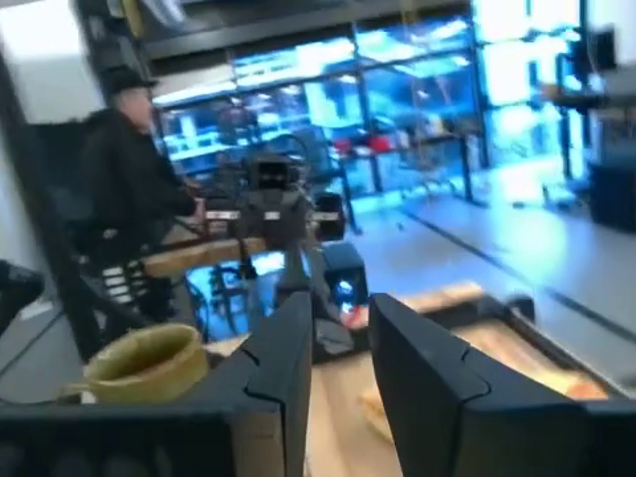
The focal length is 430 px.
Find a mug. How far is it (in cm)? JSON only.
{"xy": [157, 349], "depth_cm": 43.2}
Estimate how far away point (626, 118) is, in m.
2.982
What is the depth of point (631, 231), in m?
2.835
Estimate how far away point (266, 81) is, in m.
3.813
